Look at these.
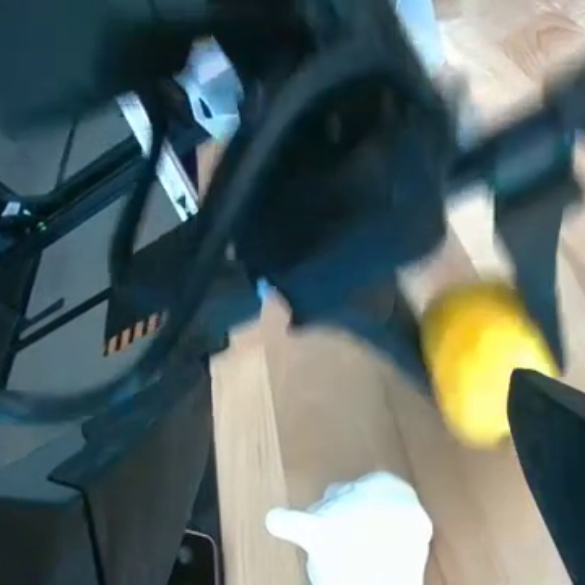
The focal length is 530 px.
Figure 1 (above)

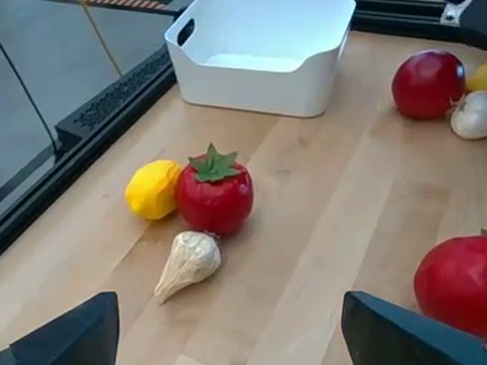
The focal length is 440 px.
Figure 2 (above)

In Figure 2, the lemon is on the left.
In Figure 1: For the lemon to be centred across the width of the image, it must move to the left.
